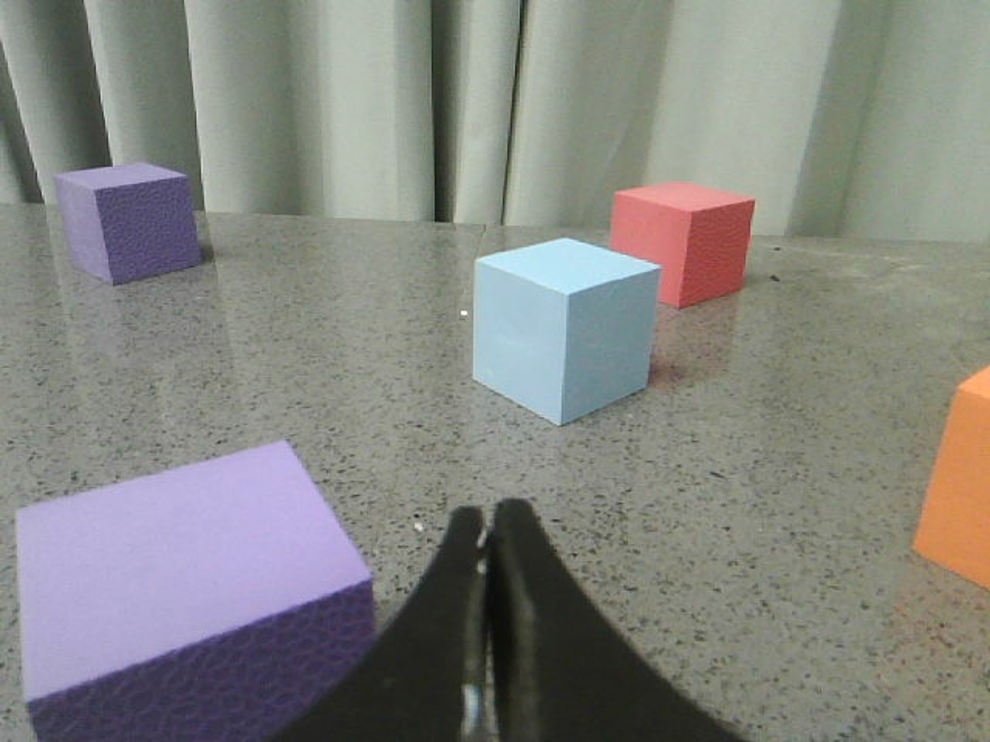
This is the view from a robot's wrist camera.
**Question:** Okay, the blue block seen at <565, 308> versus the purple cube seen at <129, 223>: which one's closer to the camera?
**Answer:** The blue block.

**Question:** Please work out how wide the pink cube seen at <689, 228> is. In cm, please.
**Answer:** Approximately 8.3 centimetres.

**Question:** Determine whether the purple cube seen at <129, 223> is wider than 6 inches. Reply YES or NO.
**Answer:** NO.

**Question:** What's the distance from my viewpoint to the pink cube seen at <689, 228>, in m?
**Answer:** Approximately 0.441 metres.

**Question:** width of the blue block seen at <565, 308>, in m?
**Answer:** Approximately 0.082 metres.

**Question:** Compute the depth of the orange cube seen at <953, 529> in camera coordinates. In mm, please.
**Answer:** Approximately 246 millimetres.

